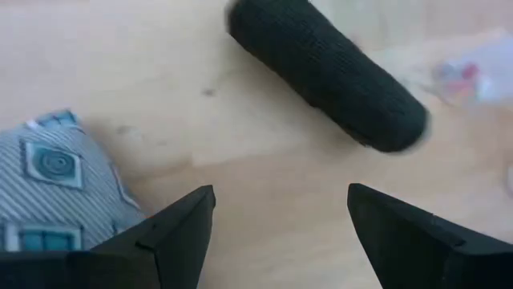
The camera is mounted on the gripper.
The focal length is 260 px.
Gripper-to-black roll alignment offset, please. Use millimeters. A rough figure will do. Right 21 mm; up 46 mm.
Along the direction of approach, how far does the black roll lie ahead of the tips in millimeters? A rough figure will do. 22 mm.
